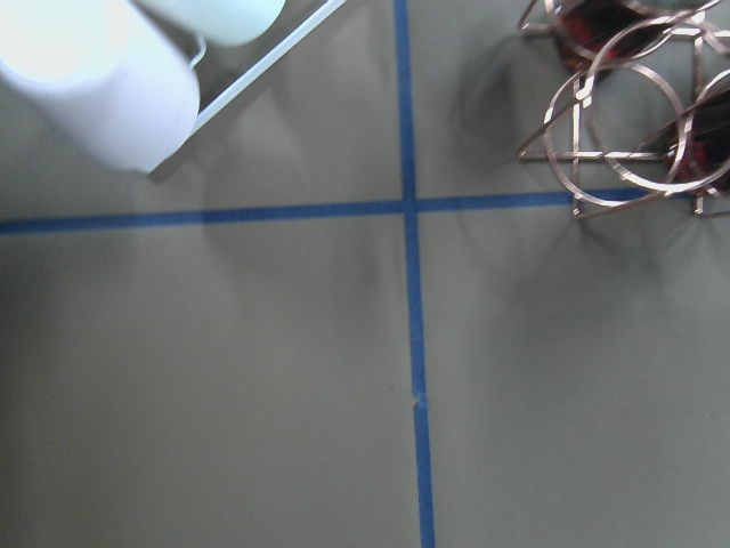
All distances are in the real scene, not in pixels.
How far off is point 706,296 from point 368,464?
0.977 ft

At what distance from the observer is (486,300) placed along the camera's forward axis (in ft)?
1.374

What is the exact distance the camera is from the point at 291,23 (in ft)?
1.448

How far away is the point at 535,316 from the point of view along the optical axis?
0.418 meters

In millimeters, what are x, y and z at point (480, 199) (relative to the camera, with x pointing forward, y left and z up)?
(427, -93, 63)

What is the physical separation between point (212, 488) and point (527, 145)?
365 millimetres

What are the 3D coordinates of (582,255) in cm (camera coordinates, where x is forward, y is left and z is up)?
(42.3, -17.3, 1.7)

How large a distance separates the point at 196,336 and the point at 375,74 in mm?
256

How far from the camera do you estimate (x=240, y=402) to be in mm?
408

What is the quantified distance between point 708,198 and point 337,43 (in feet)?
1.079

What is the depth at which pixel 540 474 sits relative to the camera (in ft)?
1.328

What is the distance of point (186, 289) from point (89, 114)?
0.543 ft

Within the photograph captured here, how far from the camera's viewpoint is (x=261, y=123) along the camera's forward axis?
0.432 meters

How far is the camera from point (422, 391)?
411 mm

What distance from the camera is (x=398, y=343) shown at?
415 millimetres

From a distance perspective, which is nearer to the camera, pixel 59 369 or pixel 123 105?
pixel 123 105

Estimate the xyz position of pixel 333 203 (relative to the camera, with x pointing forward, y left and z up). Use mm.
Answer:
(426, 26, 59)

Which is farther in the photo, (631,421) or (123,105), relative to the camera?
(631,421)

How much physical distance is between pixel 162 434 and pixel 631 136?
44.1cm

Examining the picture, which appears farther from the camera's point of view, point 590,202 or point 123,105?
point 590,202

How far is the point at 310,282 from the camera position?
419 millimetres
